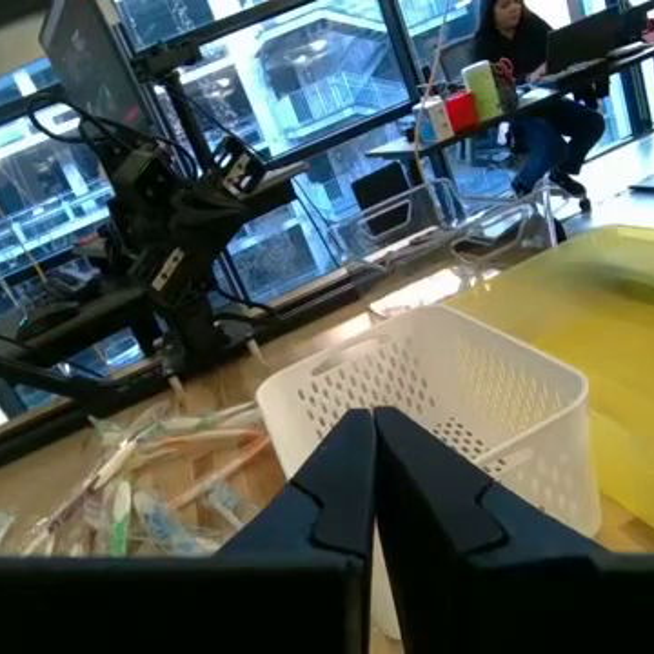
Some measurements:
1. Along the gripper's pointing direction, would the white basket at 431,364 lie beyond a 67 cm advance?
no
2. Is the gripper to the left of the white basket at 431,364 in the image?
yes
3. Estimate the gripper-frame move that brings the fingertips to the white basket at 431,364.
6.7 cm right, then 12.5 cm down, then 30.7 cm forward
